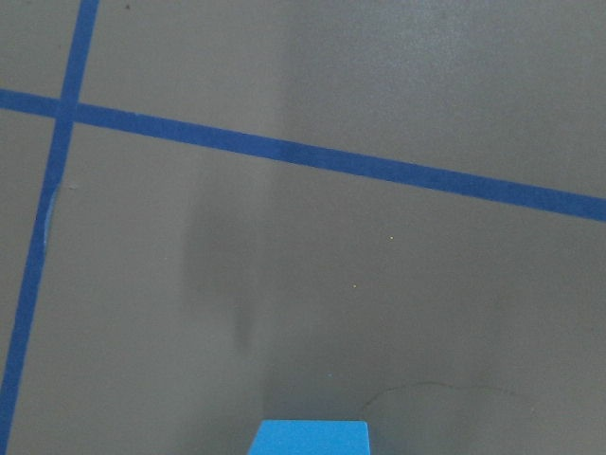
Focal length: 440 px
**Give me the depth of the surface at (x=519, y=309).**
About 20.3 cm from the camera.

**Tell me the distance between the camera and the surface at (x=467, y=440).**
That's 20.5 cm.

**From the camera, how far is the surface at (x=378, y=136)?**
Close to 20.8 cm.

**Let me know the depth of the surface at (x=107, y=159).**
Looks like 22.2 cm.

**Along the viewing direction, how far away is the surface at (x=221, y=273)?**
21.6 cm, roughly.

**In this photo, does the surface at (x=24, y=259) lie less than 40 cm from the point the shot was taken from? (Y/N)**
Y

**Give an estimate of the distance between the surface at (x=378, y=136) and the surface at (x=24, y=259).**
Straight line: 19.1 cm.

